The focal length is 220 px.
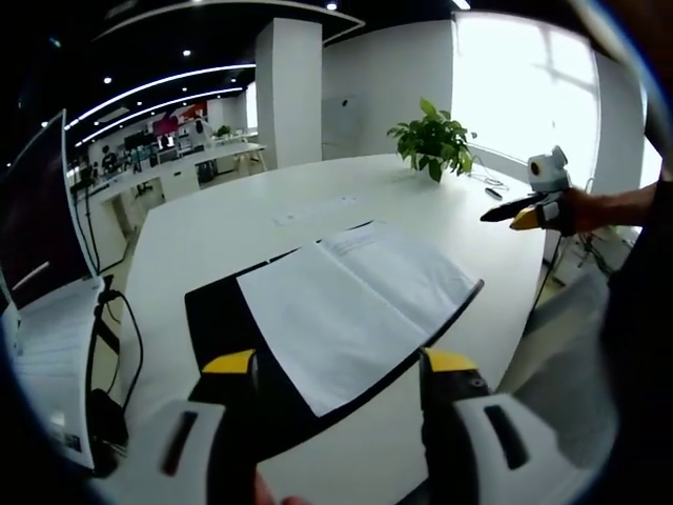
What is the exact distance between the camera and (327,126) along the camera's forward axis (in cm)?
334.7

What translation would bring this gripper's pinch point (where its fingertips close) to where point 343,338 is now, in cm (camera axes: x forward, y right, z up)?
(16.9, 0.2, -5.7)

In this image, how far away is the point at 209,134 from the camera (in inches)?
134.46

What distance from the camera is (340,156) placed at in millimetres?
3464

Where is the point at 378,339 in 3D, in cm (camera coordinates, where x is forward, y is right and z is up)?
(28.1, 5.3, -11.7)

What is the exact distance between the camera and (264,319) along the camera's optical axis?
31.2cm

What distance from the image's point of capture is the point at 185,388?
0.20m

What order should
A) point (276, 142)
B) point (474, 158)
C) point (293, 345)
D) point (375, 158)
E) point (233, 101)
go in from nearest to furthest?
point (293, 345)
point (375, 158)
point (474, 158)
point (276, 142)
point (233, 101)

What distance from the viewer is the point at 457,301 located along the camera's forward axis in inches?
12.75

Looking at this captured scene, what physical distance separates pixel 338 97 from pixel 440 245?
349.8 cm

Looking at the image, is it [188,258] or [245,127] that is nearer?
[188,258]

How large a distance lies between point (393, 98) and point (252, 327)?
3.06 metres

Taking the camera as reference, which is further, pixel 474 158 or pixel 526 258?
pixel 474 158

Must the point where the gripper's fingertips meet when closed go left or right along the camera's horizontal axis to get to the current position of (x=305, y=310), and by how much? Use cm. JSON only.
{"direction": "left", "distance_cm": 5.4}

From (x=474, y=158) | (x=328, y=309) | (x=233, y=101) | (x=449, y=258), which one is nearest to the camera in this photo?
(x=328, y=309)

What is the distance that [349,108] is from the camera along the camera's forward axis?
287.9cm

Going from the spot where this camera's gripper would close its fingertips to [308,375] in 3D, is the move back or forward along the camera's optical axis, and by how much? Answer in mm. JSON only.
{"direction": "forward", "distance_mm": 124}

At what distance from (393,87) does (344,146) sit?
1.30 meters

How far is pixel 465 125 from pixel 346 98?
6.155 ft

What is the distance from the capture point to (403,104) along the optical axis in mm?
2278

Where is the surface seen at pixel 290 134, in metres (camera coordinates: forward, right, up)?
(2.588, -0.637, 1.569)

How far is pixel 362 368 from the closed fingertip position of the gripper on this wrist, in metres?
0.16

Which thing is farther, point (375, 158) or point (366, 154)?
point (366, 154)

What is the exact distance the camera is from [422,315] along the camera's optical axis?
0.31 meters

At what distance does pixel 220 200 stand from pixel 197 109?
7.14m

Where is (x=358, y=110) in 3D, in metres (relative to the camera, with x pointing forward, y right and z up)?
(2.803, 0.284, 2.104)

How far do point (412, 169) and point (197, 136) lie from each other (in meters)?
4.16
